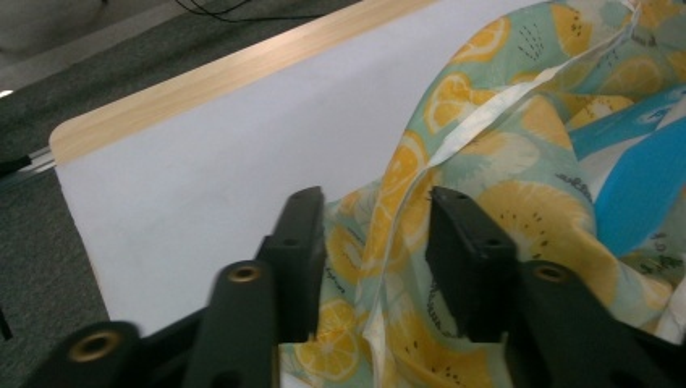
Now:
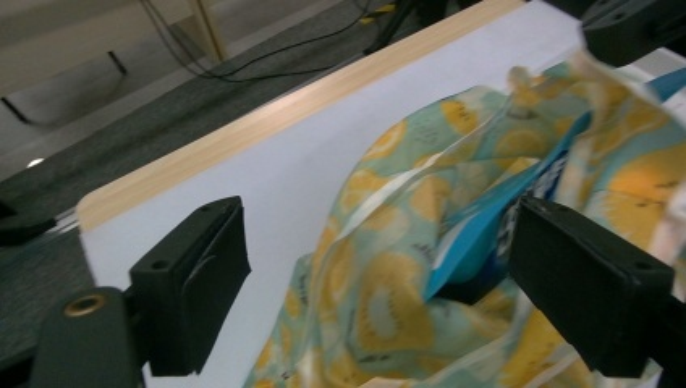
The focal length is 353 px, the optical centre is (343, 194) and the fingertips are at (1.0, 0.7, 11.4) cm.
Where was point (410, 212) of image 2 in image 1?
[529, 136]
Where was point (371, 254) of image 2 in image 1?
[484, 184]
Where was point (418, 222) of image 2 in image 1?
[549, 148]
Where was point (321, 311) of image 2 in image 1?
[389, 261]
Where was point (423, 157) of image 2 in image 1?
[523, 75]
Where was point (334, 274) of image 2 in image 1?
[411, 213]
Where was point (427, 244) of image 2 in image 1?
[578, 178]
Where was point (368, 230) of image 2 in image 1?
[469, 155]
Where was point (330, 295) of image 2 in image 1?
[402, 240]
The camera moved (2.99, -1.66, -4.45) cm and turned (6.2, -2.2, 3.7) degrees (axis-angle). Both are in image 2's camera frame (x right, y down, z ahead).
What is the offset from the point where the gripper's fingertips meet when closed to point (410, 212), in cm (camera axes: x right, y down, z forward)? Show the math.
Same point in image 1: (529, 136)
Lens distortion: small
Without the rotation = (529, 136) rotated by (-6.2, 2.2, -3.7) degrees = (541, 162)
Shift in x = 541 - 410 = 131 px
Pixels from centre = 541 - 343 = 198 px
Depth = (focal length * move right - pixels from centre * move ahead) / shift = (353 * 2.99 - 198 * (-4.45)) / 131 = (1055.47 - (-881.1)) / 131 = 1936.57 / 131 = 14.8 cm
Right of the camera = (x - centre x) * depth / focal length = (410 - 343) * 14.8 / 353 = 2.8 cm
Down from the camera = (y - centre y) * depth / focal length = (212 - 194) * 14.8 / 353 = 0.8 cm
Offset = (right, down, depth) - fingertips = (2.8, 0.8, 14.8) - (1.0, 0.7, 11.4) = (1.8, 0.1, 3.4) cm
Between the fingers? no
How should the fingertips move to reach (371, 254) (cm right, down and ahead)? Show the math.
Same point in image 1: (484, 184)
Lens distortion: small
Without the rotation = (484, 184) rotated by (-6.2, 2.2, -3.7) degrees = (500, 213)
Shift in x = 500 - 371 = 129 px
Pixels from centre = 500 - 343 = 157 px
Depth = (focal length * move right - pixels from centre * move ahead) / shift = (353 * 2.99 - 157 * (-4.45)) / 129 = (1055.47 - (-698.65)) / 129 = 1754.12 / 129 = 13.6 cm
Right of the camera = (x - centre x) * depth / focal length = (371 - 343) * 13.6 / 353 = 1.1 cm
Down from the camera = (y - centre y) * depth / focal length = (254 - 194) * 13.6 / 353 = 2.3 cm
Offset = (right, down, depth) - fingertips = (1.1, 2.3, 13.6) - (1.0, 0.7, 11.4) = (0.1, 1.6, 2.2) cm
Between the fingers? no
